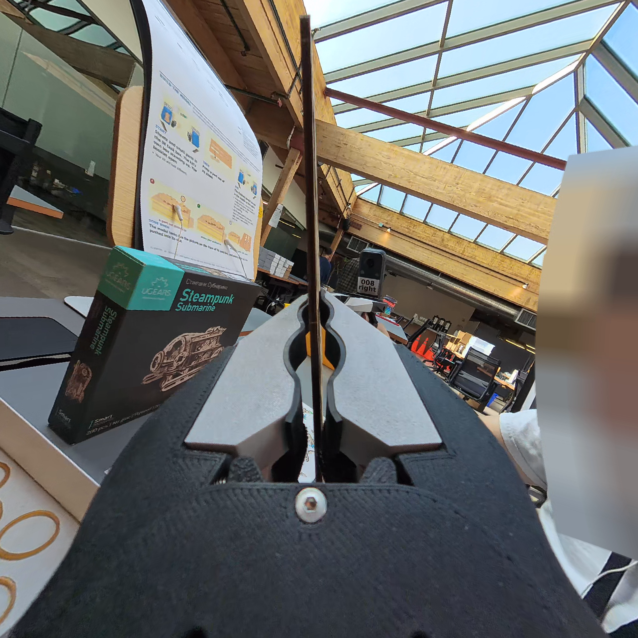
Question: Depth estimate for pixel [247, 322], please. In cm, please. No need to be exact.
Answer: 82 cm

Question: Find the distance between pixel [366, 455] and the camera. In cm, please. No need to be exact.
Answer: 7 cm

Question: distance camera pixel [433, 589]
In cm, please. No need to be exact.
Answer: 4 cm

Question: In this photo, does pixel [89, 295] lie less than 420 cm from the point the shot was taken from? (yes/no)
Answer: yes

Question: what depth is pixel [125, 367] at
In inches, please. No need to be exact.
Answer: 9 in

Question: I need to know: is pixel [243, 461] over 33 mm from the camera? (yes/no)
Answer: yes

